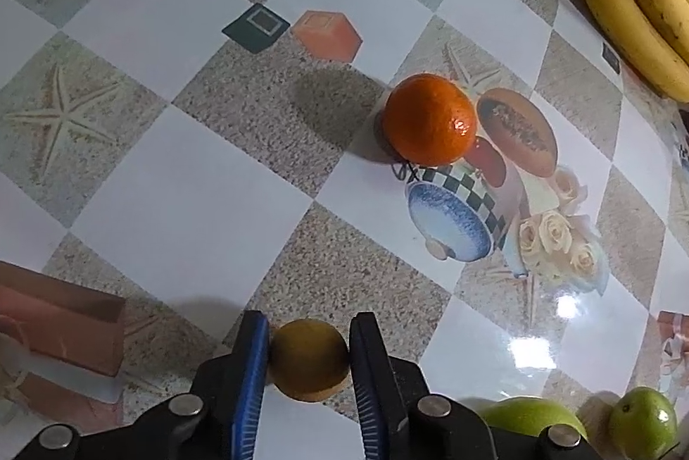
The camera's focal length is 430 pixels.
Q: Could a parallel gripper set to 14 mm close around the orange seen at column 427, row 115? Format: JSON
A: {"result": false}
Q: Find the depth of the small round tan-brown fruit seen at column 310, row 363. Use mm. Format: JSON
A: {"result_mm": 115}
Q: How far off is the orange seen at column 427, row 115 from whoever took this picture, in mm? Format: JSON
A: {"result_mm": 144}
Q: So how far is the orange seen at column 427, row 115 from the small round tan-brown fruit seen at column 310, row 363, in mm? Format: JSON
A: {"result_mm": 91}
